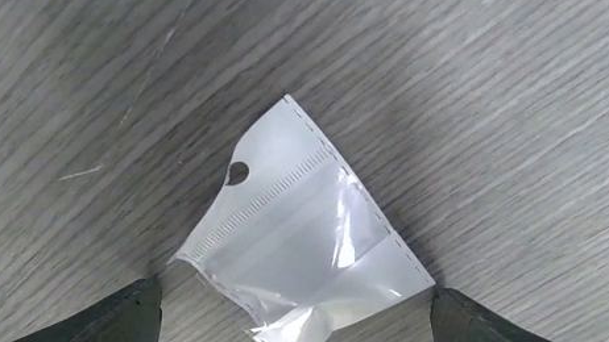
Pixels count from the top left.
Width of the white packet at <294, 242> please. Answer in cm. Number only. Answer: 5.1
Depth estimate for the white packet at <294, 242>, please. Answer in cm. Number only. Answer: 14.1
